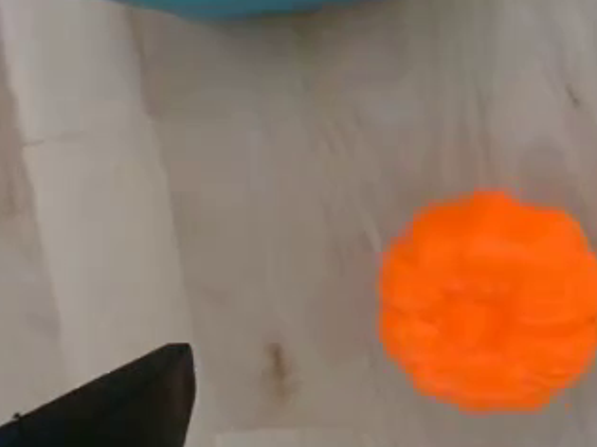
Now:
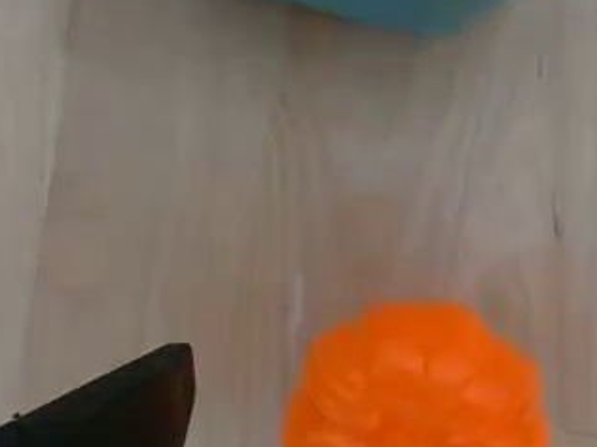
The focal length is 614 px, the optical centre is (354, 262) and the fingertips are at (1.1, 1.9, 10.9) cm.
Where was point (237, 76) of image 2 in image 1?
[273, 84]
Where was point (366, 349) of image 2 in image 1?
[415, 248]
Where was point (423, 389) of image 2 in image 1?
[469, 263]
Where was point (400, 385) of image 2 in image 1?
[449, 266]
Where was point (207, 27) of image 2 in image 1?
[241, 57]
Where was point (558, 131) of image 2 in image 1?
[543, 13]
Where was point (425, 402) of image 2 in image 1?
[474, 273]
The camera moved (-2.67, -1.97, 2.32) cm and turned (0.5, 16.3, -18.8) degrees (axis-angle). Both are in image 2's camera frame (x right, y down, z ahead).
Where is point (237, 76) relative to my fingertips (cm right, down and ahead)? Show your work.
Same point in image 1: (273, 84)
Lens distortion: small
With the camera's turn undone = (273, 84) rotated by (-0.5, -16.3, 18.8) degrees = (155, 31)
Parallax in x = 155 − 237 = -82 px
Pixels from centre = 155 − 354 = -199 px
Depth = (focal length × move right − pixels from centre × move ahead) ÷ parallax = (614 × (-2.67) − (-199) × 2.32) ÷ (-82) = (-1639.38 − (-461.68)) ÷ (-82) = -1177.7 ÷ (-82) = 14.4 cm
Right of the camera = (x − centre x) × depth ÷ focal length = (237 − 354) × 14.4 ÷ 614 = -2.7 cm
Down from the camera = (y − centre y) × depth ÷ focal length = (76 − 262) × 14.4 ÷ 614 = -4.4 cm
From the fingertips = (right, down, depth) − fingertips = (-2.7, -4.4, 14.4) − (1.1, 1.9, 10.9) = (-3.8, -6.3, 3.5) cm
Between the fingers? no
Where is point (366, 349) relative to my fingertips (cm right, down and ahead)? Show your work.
Same point in image 1: (415, 248)
Lens distortion: small
With the camera's turn undone = (415, 248) rotated by (-0.5, -16.3, 18.8) degrees = (242, 245)
Parallax in x = 242 − 366 = -124 px
Pixels from centre = 242 − 354 = -112 px
Depth = (focal length × move right − pixels from centre × move ahead) ÷ parallax = (614 × (-2.67) − (-112) × 2.32) ÷ (-124) = (-1639.38 − (-259.84)) ÷ (-124) = -1379.54 ÷ (-124) = 11.1 cm
Right of the camera = (x − centre x) × depth ÷ focal length = (366 − 354) × 11.1 ÷ 614 = 0.2 cm
Down from the camera = (y − centre y) × depth ÷ focal length = (349 − 262) × 11.1 ÷ 614 = 1.6 cm
From the fingertips = (right, down, depth) − fingertips = (0.2, 1.6, 11.1) − (1.1, 1.9, 10.9) = (-0.9, -0.3, 0.2) cm
Between the fingers? yes
